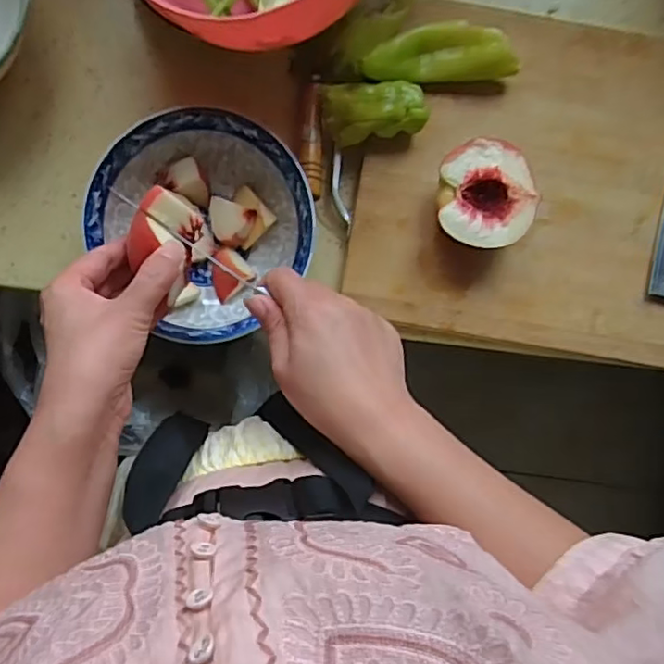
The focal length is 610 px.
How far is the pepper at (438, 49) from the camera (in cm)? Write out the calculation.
Edge pixels: (358, 63), (517, 55)
Physical span ≈ 12.1 cm
Apparent span = √((517 - 358)² + (63 - 55)²) = 159 px
Distance from the camera = focal length × physical span / apparent span = 610 × 12.1 / 159 = 46.4 cm
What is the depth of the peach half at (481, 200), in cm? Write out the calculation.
Edge pixels: (486, 138), (486, 249)
Physical span ≈ 8.6 cm
Apparent span = 249 - 138 = 111 px
Distance from the camera = focal length × physical span / apparent span = 610 × 8.6 / 111 = 47.3 cm
